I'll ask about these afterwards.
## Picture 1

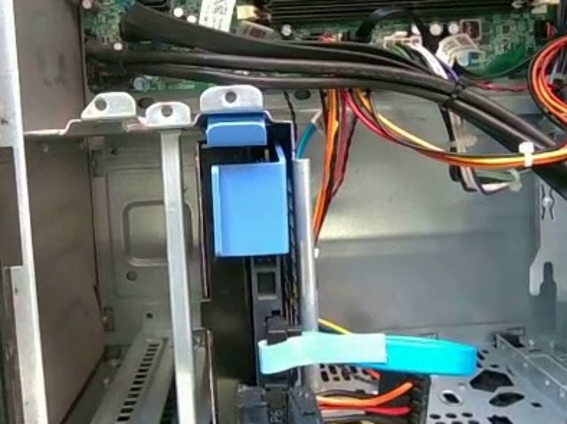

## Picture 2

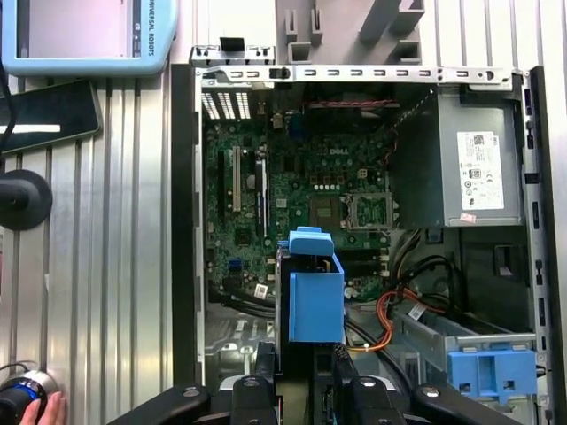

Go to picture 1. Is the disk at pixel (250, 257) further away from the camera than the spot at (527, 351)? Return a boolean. False
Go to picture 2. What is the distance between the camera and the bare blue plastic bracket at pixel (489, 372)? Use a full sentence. The z-distance from the camera to the bare blue plastic bracket at pixel (489, 372) is 32 cm.
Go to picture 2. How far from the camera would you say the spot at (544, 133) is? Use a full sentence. The distance between the lens and the spot at (544, 133) is 33 cm.
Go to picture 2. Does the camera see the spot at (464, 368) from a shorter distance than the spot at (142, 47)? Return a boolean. True
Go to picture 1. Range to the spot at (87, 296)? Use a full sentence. The camera depth at the spot at (87, 296) is 28 cm.
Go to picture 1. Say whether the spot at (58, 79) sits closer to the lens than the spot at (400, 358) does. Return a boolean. False
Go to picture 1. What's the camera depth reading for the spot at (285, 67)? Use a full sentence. Seen from the camera, the spot at (285, 67) lies at a depth of 22 cm.
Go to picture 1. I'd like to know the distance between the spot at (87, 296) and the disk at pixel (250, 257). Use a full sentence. distance from the spot at (87, 296) to the disk at pixel (250, 257) is roughly 15 cm
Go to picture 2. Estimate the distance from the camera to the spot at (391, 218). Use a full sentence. The depth of the spot at (391, 218) is 45 cm.
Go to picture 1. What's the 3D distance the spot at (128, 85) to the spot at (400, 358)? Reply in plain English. Straight-line distance, the spot at (128, 85) to the spot at (400, 358): 20 cm.
